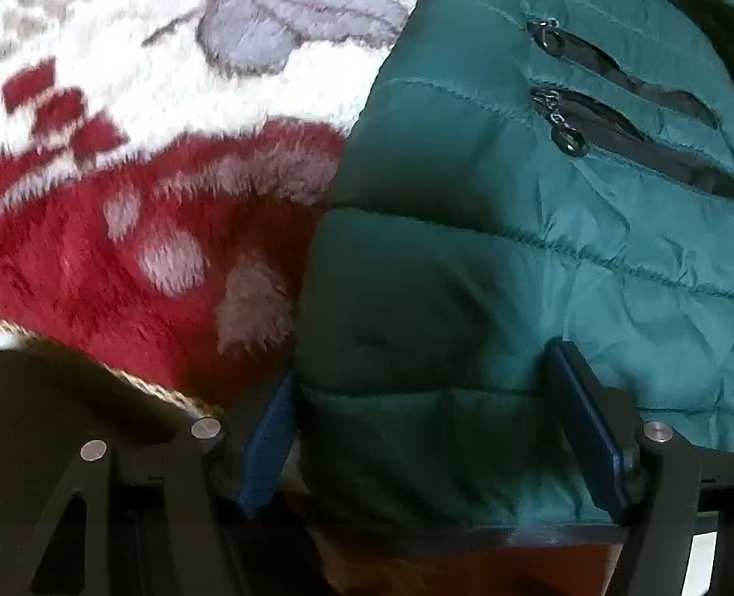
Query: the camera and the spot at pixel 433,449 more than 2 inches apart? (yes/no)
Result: Yes
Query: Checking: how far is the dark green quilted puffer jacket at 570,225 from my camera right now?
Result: 4.2 inches
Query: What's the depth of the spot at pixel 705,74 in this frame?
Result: 5.8 inches
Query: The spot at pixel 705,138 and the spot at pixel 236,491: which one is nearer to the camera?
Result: The spot at pixel 236,491
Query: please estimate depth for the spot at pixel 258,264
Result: 4.7 inches
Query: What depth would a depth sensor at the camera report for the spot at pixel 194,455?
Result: 2.8 inches
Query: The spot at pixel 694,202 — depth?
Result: 4.6 inches
